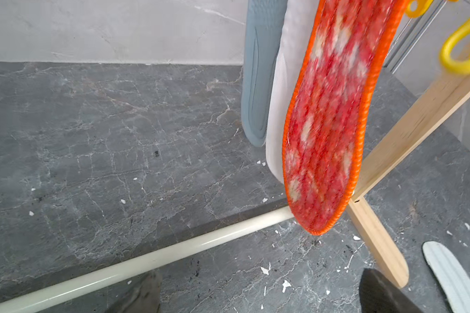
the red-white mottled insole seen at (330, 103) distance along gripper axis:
9.9 cm
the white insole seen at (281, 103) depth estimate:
20.5 cm
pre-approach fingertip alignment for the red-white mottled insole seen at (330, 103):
right: 4.7 cm; up: 4.7 cm
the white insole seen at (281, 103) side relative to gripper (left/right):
right
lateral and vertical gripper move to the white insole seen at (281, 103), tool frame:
right: 1.7 cm; up: 3.6 cm
